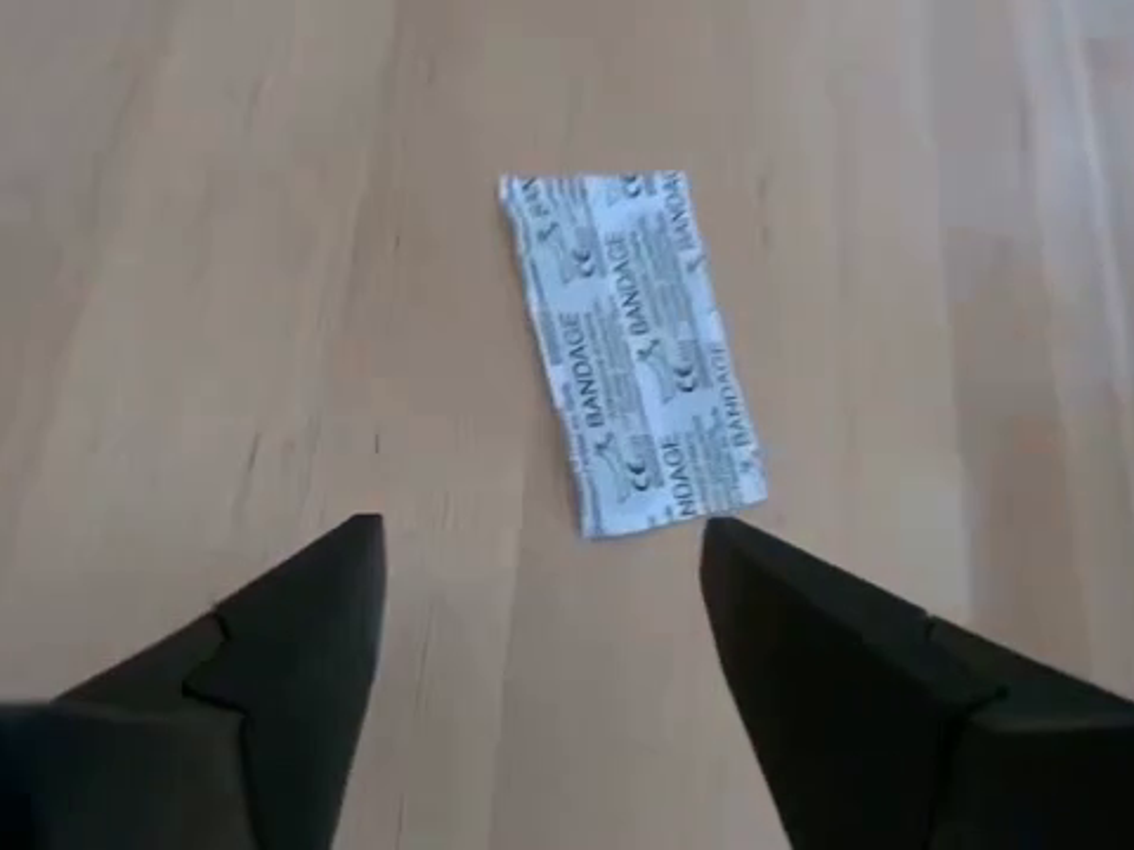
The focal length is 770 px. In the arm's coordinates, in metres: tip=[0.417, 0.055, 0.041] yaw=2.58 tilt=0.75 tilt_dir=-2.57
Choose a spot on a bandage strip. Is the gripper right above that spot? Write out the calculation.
Bandage strip: at (631, 345)
Where the gripper would land: (440, 584)
Gap right in the picture ≈ 0.049 m
Gap up in the picture ≈ 0.061 m
Picture right, in the arm's axes = (cos(yaw), sin(yaw)) = (cos(2.58), sin(2.58)) = (-0.846, 0.533)
Picture up, in the arm's axes = (-sin(yaw), cos(yaw)) = (-0.533, -0.846)
Move = gap right · picture right + gap up · picture up = 0.049 · (-0.846, 0.533) + 0.061 · (-0.533, -0.846) = (-0.074, -0.025) m
Target = tip + move = (0.417, 0.055) + (-0.074, -0.025) = (0.343, 0.030) m
Length of the move = √((-0.074)² + (-0.025)²) = 0.078 m
Lined up (within 0.02 m)? 0.078 ≥ 0.02, so no
